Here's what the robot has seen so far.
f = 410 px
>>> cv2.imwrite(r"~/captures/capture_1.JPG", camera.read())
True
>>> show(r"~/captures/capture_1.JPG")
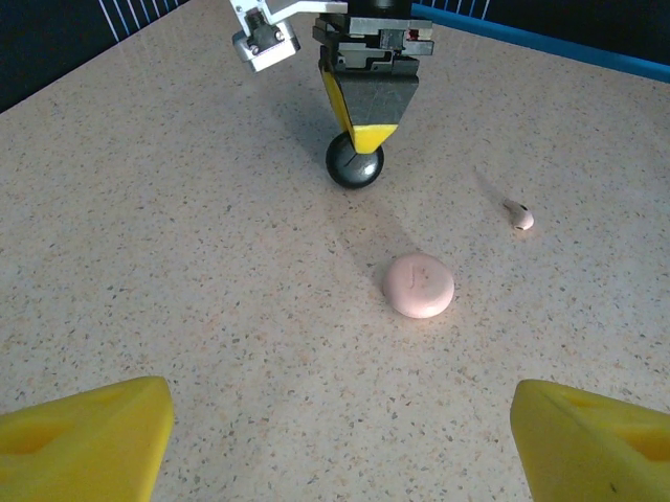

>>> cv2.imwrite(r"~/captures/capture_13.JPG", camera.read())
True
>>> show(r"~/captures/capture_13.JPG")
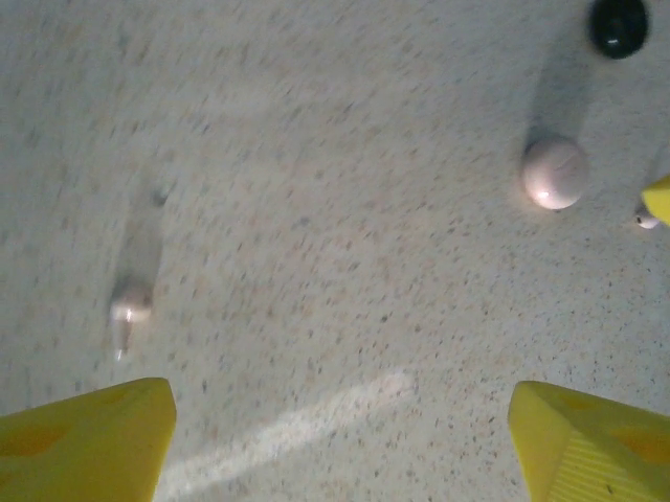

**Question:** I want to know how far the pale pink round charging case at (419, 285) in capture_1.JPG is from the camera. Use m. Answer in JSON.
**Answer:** {"estimate_m": 0.277}

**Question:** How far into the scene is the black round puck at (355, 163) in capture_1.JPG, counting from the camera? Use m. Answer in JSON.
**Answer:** {"estimate_m": 0.336}

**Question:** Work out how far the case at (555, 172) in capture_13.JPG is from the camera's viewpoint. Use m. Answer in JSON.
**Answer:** {"estimate_m": 0.264}

